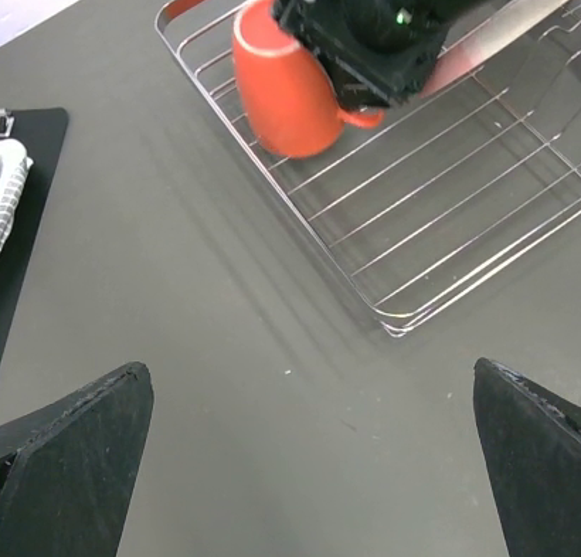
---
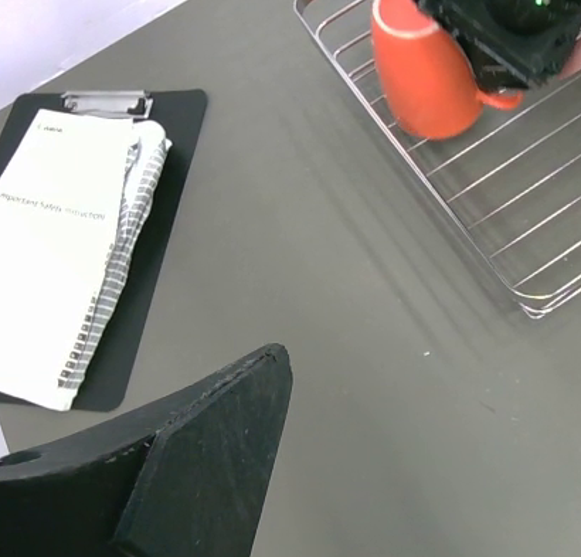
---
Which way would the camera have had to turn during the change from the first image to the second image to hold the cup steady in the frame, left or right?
Right

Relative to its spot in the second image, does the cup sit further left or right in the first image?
Left

